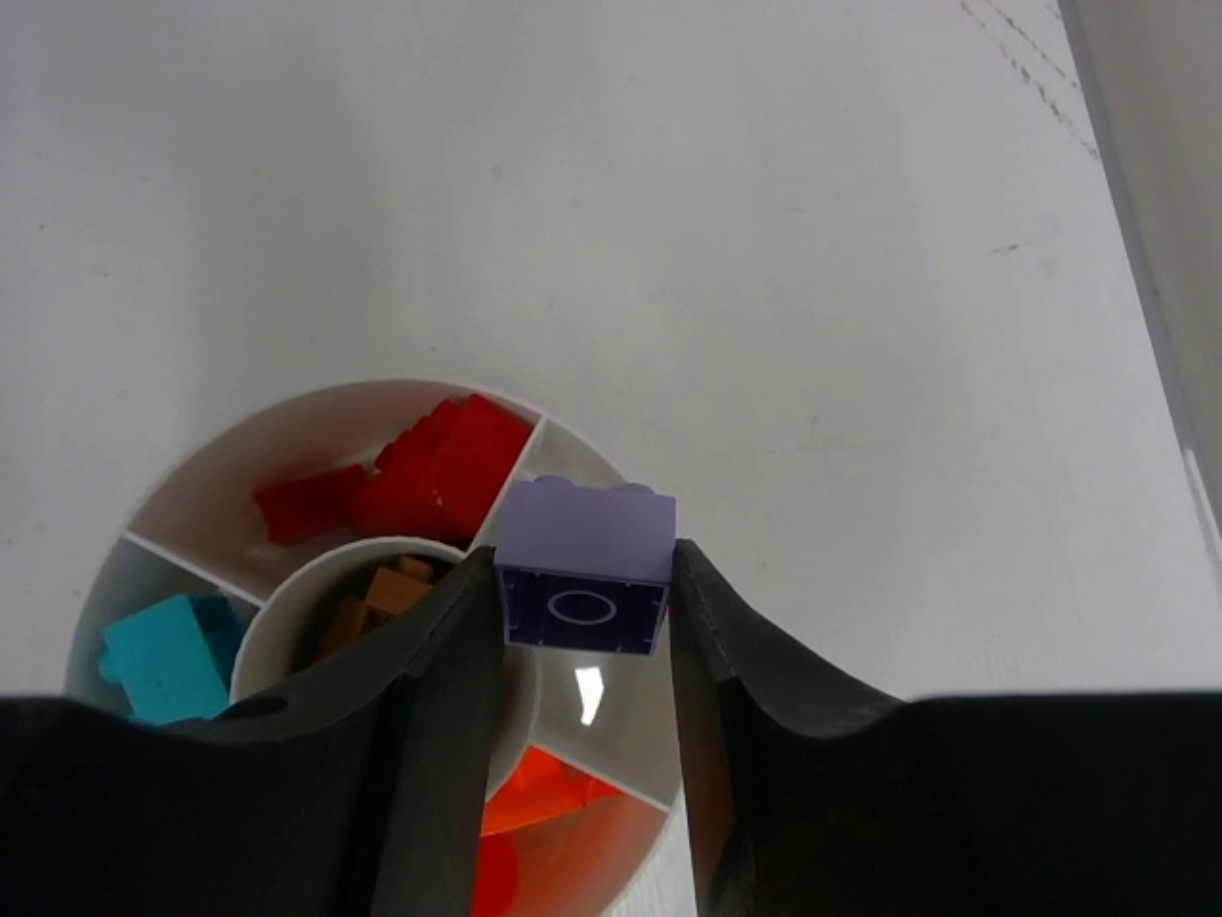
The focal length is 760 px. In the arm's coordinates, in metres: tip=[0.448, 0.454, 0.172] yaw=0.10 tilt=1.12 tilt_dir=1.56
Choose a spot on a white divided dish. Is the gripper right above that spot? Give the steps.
White divided dish: pixel (205, 554)
Where the gripper would land: (588, 561)
Error right in the image ≈ -0.087 m
Error up in the image ≈ 0.007 m
Image right, in the arm's axes = (cos(yaw), sin(yaw)) = (cos(0.10), sin(0.10)) = (0.995, 0.100)
Image up, in the arm's axes = (-sin(yaw), cos(yaw)) = (-0.100, 0.995)
Move = error right × image right + error up × image up = -0.087 × (0.995, 0.100) + 0.007 × (-0.100, 0.995) = (-0.087, -0.002) m
Goal = tip + move = (0.448, 0.454) + (-0.087, -0.002) = (0.361, 0.452) m
Length of the move = √((-0.087)² + (-0.002)²) = 0.087 m
Lined up (within 0.02 m)? 0.087 ≥ 0.02, so no
